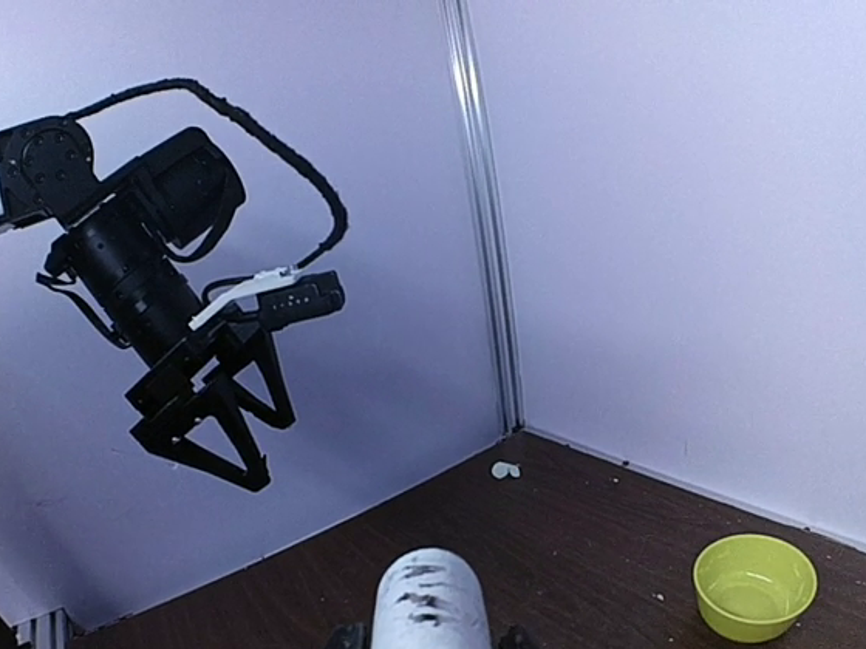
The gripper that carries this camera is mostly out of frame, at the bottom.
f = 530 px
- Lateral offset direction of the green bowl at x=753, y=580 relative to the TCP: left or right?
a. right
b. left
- a
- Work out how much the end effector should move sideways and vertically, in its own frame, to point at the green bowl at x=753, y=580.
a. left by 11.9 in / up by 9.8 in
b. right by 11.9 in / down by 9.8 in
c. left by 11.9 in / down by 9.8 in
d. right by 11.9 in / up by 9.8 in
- b
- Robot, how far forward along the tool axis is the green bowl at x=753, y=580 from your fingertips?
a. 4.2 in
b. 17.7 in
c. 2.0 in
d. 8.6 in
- d
